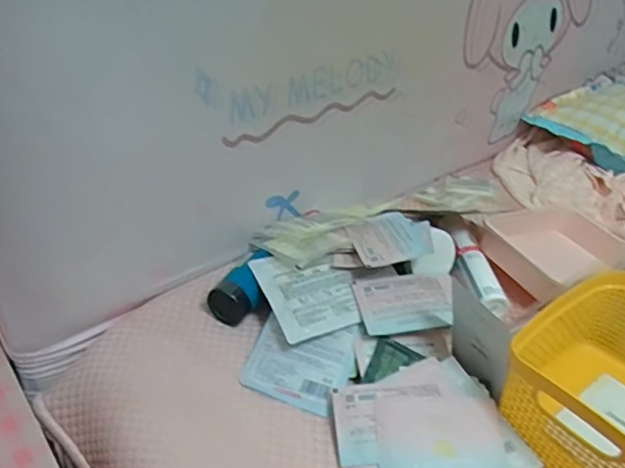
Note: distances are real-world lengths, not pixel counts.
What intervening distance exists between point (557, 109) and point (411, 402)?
2.380 feet

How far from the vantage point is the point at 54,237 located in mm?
616

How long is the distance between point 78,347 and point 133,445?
18.1 cm

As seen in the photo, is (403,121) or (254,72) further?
(403,121)

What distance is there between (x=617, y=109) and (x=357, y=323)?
69.9cm

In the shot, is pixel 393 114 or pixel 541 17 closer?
pixel 393 114

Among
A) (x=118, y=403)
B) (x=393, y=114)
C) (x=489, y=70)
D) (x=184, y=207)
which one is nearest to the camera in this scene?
(x=118, y=403)

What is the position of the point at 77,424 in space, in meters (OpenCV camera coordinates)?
(-0.242, 0.197, 0.564)

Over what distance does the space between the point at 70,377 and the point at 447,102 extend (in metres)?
0.650

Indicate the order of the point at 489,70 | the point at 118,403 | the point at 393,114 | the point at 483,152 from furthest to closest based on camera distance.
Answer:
the point at 483,152, the point at 489,70, the point at 393,114, the point at 118,403

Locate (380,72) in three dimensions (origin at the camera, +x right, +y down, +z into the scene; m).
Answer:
(0.091, -0.215, 0.728)

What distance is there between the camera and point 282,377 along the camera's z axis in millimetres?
579

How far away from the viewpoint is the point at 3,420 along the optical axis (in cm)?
55.1

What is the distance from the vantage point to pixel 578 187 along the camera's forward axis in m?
0.909

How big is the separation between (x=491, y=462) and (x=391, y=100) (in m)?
0.483

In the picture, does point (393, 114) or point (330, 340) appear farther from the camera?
point (393, 114)

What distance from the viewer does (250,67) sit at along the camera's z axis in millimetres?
606

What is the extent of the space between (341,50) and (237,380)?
0.409 meters

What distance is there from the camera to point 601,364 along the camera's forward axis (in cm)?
62.5

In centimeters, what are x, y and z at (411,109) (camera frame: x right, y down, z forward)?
(14.5, -18.4, 80.5)

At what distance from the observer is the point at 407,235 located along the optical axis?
67.0cm

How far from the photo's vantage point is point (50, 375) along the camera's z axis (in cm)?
64.4

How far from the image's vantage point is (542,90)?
1.036 metres
